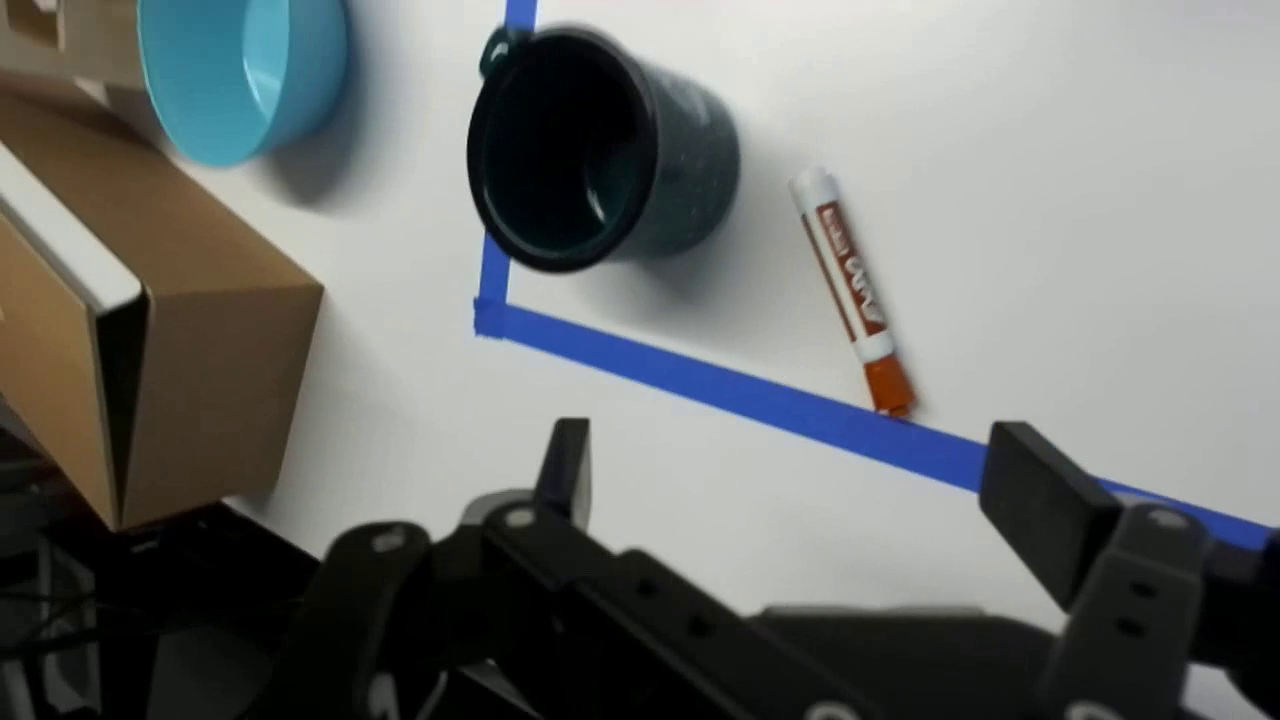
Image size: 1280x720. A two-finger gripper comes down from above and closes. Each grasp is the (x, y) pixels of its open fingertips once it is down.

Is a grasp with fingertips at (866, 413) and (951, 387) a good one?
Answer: No

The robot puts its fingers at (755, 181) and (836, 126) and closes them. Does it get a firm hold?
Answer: No

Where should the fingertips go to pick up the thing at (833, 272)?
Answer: [[819, 306], [895, 275]]

